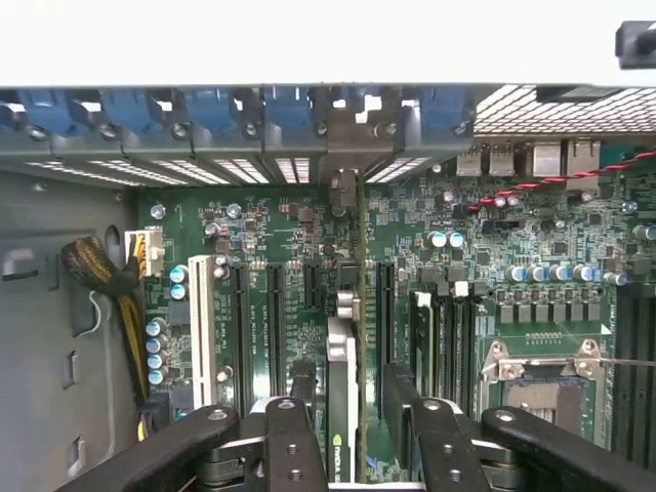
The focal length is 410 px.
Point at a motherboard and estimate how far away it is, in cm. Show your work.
Location: (490, 281)
Edge pixels: (146, 348), (618, 298)
Size in pixels = sqrt((618 - 146)**2 + (348 - 298)**2) = 475 px
Actual size ~ 27.4 cm
Distance = focal length * actual size / size in pixels = 410 * 27.4 / 475 = 23.7 cm
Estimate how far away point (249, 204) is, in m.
0.23
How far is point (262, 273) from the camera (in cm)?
22.8
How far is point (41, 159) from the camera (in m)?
0.12
